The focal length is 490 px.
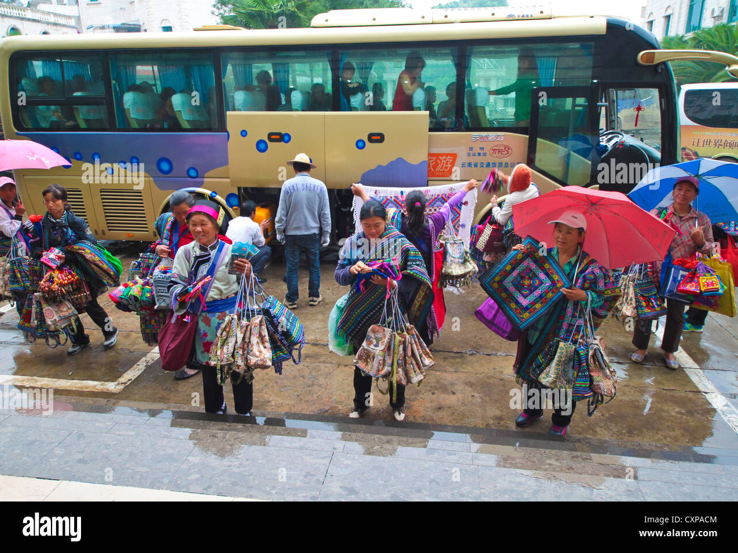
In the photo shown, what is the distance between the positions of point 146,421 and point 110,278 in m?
2.06

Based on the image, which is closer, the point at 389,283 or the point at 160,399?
the point at 389,283

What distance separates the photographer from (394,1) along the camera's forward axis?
33.5 meters

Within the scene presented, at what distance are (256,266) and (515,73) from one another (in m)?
5.03

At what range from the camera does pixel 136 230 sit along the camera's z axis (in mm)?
8038

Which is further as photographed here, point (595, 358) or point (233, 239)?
point (233, 239)

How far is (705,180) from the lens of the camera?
413 cm

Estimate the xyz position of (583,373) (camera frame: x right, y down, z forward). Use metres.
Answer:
(1.38, 0.63, 3.12)

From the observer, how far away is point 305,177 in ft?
19.7

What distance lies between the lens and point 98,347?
5224 millimetres

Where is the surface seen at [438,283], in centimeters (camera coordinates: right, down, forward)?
(58, 6, 407)

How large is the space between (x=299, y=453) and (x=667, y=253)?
372cm

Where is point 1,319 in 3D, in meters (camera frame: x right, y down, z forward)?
(-4.52, 0.52, 5.97)

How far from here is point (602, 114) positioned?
7.65m

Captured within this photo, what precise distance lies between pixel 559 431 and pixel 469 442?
792 millimetres

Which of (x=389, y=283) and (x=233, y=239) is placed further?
(x=233, y=239)

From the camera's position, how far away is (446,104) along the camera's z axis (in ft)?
22.4

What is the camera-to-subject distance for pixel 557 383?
3158 millimetres

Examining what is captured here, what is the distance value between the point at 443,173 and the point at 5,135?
7.19 m

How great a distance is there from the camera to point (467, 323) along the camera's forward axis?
5.79m

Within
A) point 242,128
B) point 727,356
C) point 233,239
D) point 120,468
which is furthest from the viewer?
point 242,128

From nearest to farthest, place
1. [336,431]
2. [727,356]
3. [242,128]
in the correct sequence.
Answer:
[336,431], [727,356], [242,128]

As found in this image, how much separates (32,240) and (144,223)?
11.5 feet
